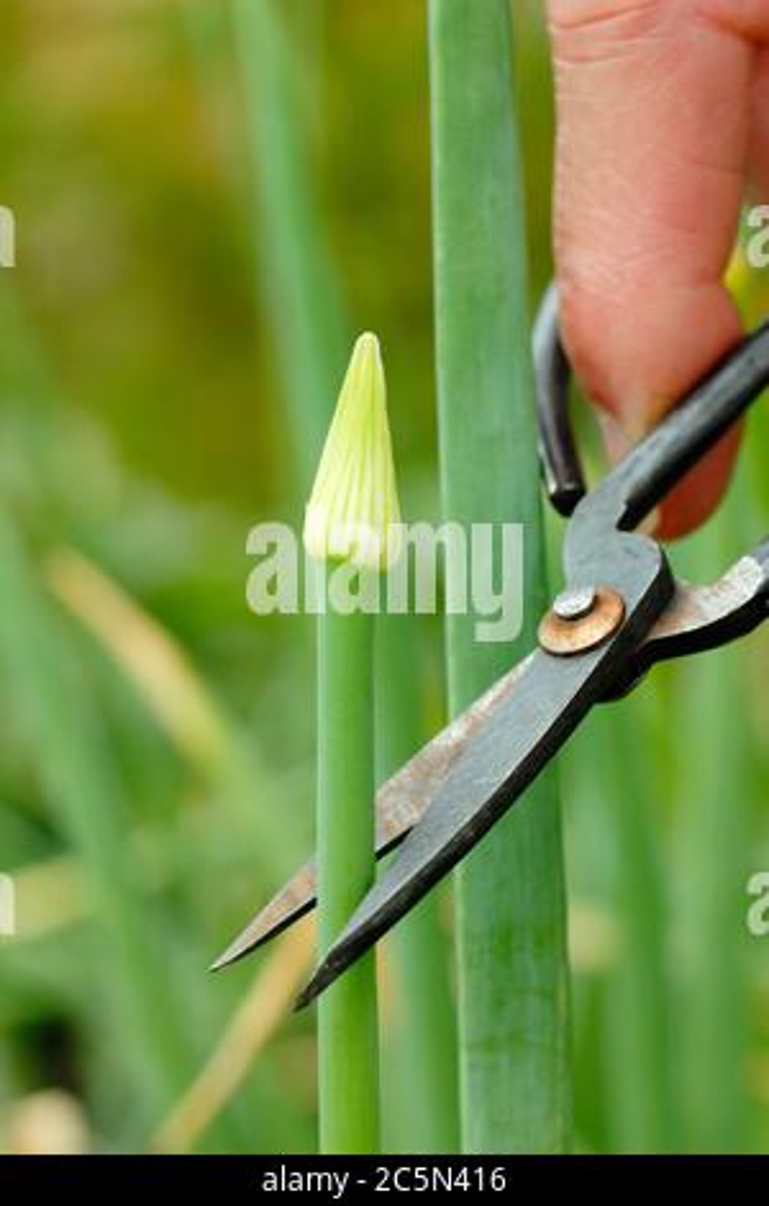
Let's figure out how wide the thick green stem at (344,878) is. Reply in plain English.

For the thick green stem at (344,878), the width is 0.005 m.

How much distance lies between the thick green stem at (344,878) and the scissor pivot screw at (580,619), point to point? Reply in plain English.

Going straight from the thick green stem at (344,878) to the scissor pivot screw at (580,619) covers 0.041 m.

Could you tell me how long the scissor blade at (475,794) is in the real world? Reply in plain English.

The estimated length of the scissor blade at (475,794) is 0.049 m.

